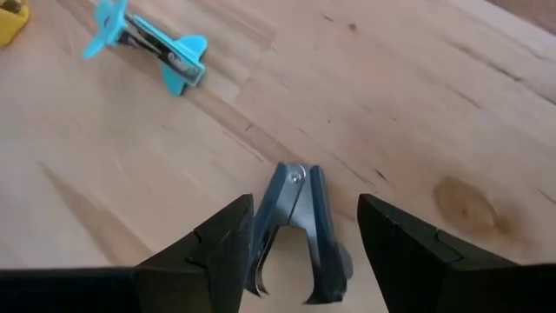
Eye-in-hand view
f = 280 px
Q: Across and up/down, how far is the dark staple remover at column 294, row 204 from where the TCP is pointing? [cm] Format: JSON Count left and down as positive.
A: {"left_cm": 0.6, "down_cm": 0.7}
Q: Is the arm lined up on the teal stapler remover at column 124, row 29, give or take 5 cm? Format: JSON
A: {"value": false}
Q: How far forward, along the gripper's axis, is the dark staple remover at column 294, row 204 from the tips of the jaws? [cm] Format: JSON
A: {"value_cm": 1.1}
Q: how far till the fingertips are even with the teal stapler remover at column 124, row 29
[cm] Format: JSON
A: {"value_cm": 2.2}
